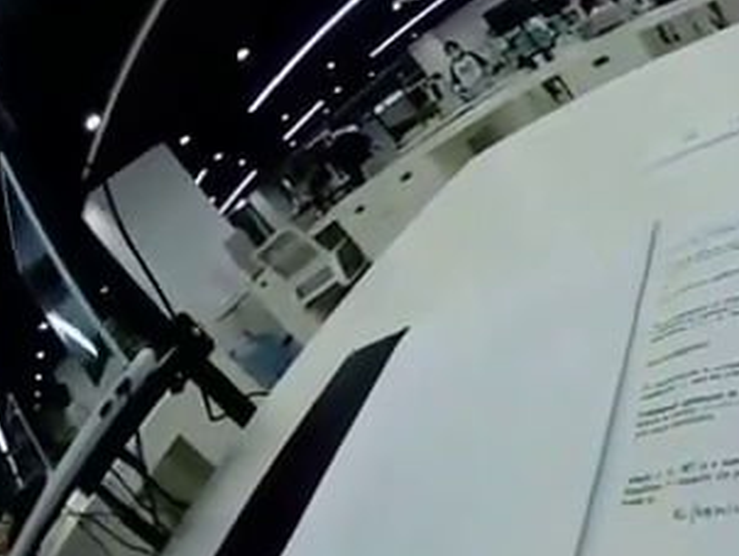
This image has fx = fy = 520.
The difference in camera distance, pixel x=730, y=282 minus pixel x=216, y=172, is -5.64 metres.
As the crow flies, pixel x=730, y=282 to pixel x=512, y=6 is 5.75 metres.
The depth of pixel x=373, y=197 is 2.77 metres.
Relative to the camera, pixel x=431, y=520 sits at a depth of 0.17 metres.
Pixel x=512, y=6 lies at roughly 4.91 metres from the camera.
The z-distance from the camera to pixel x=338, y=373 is 0.44 metres.
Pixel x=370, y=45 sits 5.87 metres from the camera.
